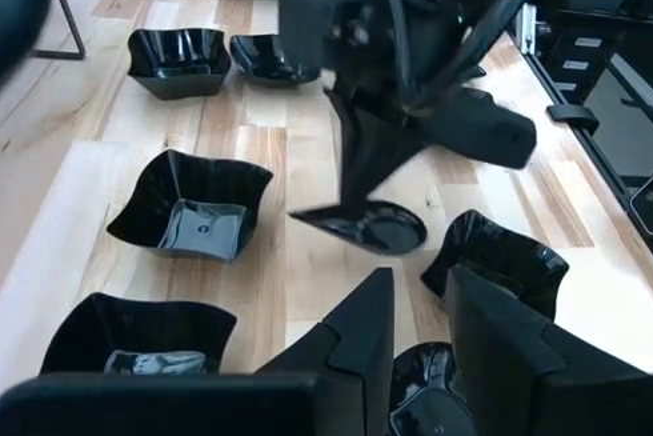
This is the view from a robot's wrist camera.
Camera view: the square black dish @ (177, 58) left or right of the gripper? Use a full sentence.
With respect to the fingers, the square black dish @ (177, 58) is located on the left.
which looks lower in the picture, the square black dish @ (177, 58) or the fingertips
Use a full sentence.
The fingertips are lower in the picture.
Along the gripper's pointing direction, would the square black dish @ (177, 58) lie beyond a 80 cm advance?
no
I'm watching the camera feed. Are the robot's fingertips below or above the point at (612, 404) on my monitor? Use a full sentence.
The robot's fingertips appear above the point at (612, 404) in the photo.
